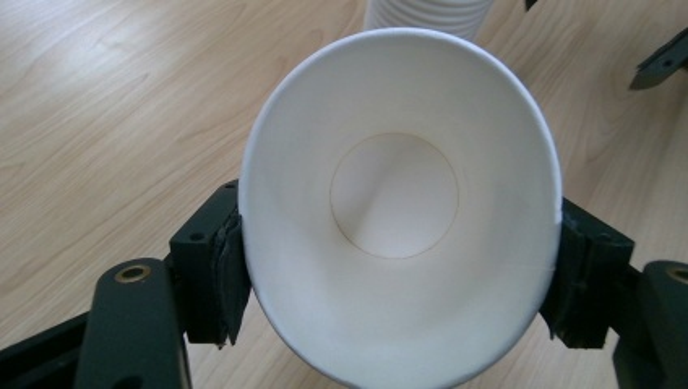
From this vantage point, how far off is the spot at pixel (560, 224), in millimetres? Maybe 79 millimetres.
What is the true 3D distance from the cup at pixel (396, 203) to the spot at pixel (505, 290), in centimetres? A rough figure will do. Somewhere around 4 centimetres.
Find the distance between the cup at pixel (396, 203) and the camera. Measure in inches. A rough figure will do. About 4 inches.
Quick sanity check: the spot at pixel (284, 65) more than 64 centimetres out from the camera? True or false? false
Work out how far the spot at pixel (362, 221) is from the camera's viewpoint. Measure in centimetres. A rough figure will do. 11 centimetres from the camera.
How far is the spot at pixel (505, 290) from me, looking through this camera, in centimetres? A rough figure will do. The camera is 8 centimetres from the spot at pixel (505, 290).
